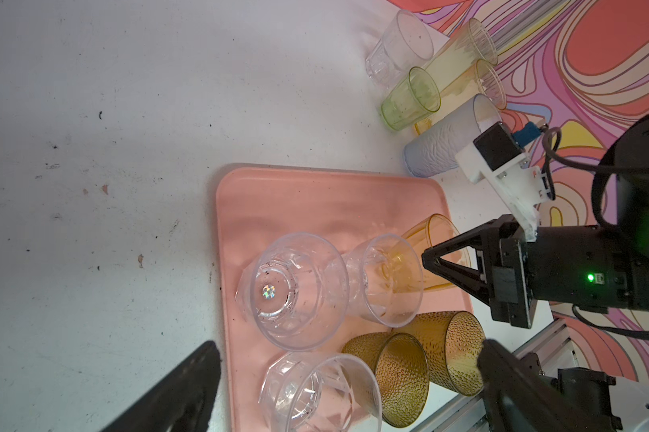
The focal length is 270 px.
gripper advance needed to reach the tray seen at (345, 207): 10.2 inches
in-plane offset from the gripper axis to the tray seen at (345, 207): 0.2 inches to the left, 3.0 inches down
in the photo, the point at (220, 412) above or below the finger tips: below
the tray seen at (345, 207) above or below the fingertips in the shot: above
